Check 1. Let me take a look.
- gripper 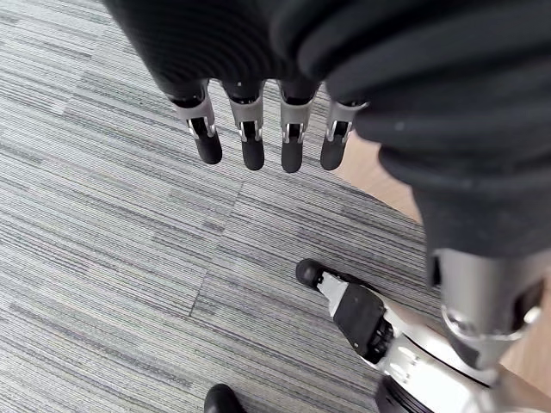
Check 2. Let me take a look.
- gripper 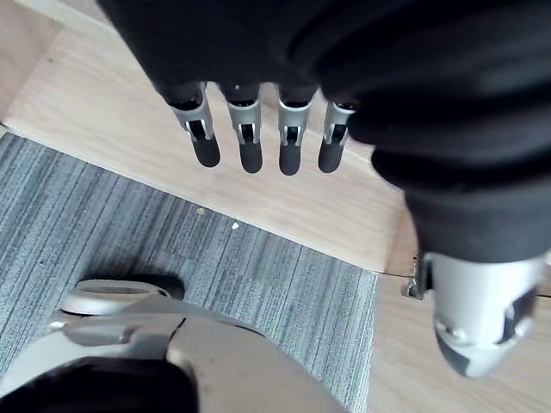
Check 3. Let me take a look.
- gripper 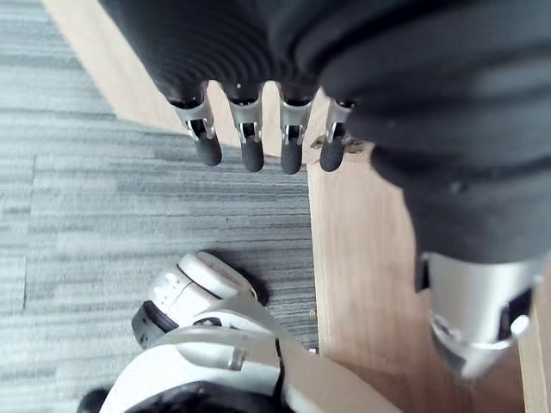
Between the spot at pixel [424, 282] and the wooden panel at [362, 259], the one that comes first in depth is the spot at pixel [424, 282].
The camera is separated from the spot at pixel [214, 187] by 0.610 m.
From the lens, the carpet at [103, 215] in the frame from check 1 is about 0.577 m away.
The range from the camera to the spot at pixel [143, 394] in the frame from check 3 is 0.147 m.
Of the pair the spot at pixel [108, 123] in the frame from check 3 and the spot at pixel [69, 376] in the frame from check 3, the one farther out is the spot at pixel [108, 123] in the frame from check 3.
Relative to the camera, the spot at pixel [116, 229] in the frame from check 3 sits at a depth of 0.545 m.
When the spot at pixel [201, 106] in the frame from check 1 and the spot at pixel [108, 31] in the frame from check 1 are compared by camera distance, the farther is the spot at pixel [108, 31] in the frame from check 1.
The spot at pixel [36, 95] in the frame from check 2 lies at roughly 0.452 m from the camera.
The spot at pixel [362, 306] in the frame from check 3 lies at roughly 0.588 m from the camera.
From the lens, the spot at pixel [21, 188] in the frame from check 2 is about 0.489 m away.
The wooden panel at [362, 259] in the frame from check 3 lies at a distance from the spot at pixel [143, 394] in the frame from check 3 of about 0.528 m.
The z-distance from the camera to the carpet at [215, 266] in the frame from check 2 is 0.580 m.
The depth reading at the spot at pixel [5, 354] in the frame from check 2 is 0.453 m.
